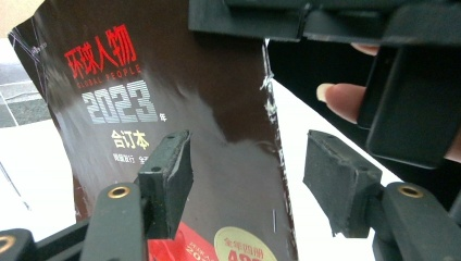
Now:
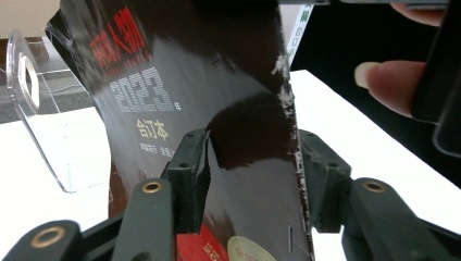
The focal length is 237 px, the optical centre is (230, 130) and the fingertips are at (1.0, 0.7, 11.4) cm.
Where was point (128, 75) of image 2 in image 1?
[109, 87]
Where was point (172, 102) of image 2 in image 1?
[157, 113]
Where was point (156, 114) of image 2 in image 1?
[136, 125]
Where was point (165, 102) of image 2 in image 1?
[150, 113]
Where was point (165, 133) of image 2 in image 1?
[146, 142]
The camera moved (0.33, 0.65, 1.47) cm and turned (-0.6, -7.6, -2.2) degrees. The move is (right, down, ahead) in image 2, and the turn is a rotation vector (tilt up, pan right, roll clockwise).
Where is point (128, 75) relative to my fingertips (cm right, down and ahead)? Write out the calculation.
In image 1: (109, 87)
Lens distortion: too large to triangulate
Depth: about 16.7 cm
Right of the camera = (x - centre x) * depth / focal length = (128 - 230) * 16.7 / 237 = -7.2 cm
Down from the camera = (y - centre y) * depth / focal length = (75 - 130) * 16.7 / 237 = -3.9 cm
From the fingertips = (right, down, depth) - fingertips = (-7.2, -3.9, 16.7) - (1.0, 0.7, 11.4) = (-8.2, -4.6, 5.3) cm
Between the fingers? no
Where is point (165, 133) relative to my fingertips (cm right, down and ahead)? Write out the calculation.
In image 1: (146, 142)
Lens distortion: small, but the parallax is too slight for a reliable depth
Depth: about 15.7 cm
Right of the camera = (x - centre x) * depth / focal length = (165 - 230) * 15.7 / 237 = -4.3 cm
Down from the camera = (y - centre y) * depth / focal length = (133 - 130) * 15.7 / 237 = 0.2 cm
From the fingertips = (right, down, depth) - fingertips = (-4.3, 0.2, 15.7) - (1.0, 0.7, 11.4) = (-5.3, -0.5, 4.3) cm
Between the fingers? no
